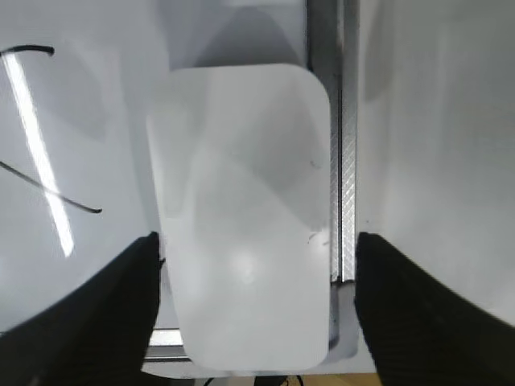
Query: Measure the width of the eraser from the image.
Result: 59 millimetres.
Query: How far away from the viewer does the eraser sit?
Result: 137 millimetres.
